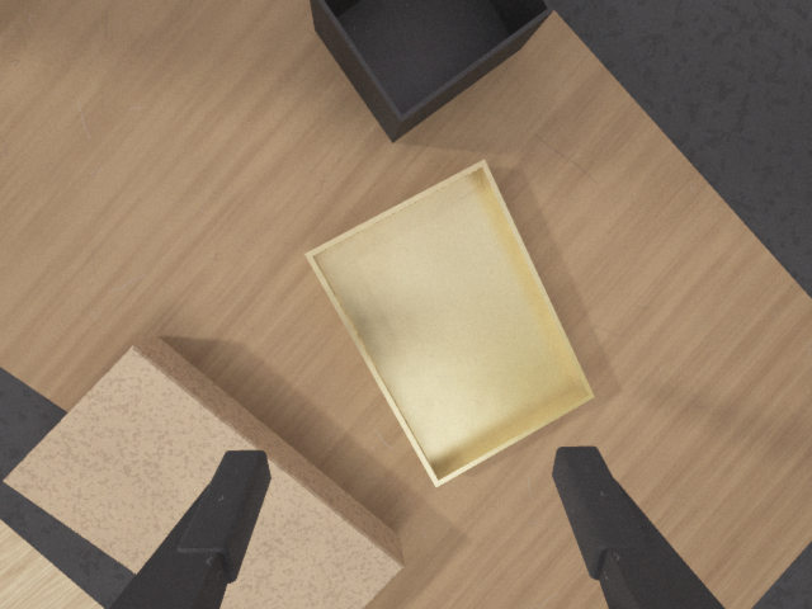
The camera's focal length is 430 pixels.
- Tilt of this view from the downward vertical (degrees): 10 deg
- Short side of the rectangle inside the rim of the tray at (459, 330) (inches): 2.9 inches
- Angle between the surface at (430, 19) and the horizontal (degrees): 0 deg
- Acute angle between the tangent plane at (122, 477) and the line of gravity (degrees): 90 deg
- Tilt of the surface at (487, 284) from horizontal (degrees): 0 deg
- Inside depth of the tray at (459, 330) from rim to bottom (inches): 0.4 inches
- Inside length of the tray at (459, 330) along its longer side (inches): 4.2 inches
